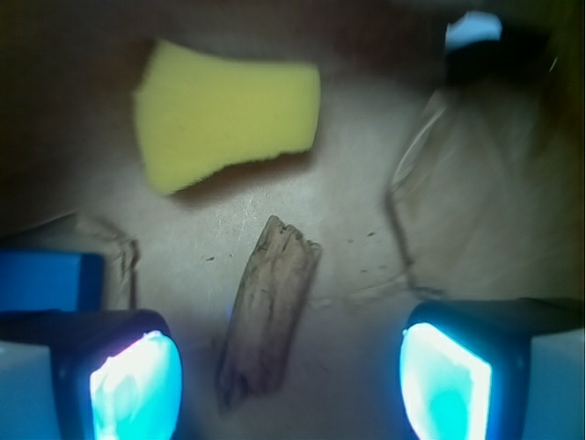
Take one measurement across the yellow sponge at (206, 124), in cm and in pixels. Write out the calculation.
Actual size ≈ 5.3 cm
Endpoints: (134, 113), (312, 141)
Size in the image = sqrt((312 - 134)^2 + (141 - 113)^2) = 180 px
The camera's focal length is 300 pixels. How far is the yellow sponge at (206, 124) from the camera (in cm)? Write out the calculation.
Depth = focal length * actual size / size in the image = 300 * 5.3 / 180 = 8.8 cm
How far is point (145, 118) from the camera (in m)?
0.085
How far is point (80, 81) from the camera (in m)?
0.093
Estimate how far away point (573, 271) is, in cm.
10.8
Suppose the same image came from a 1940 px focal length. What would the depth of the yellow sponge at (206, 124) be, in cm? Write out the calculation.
Depth = focal length * actual size / size in the image = 1940 * 5.3 / 180 = 57.1 cm
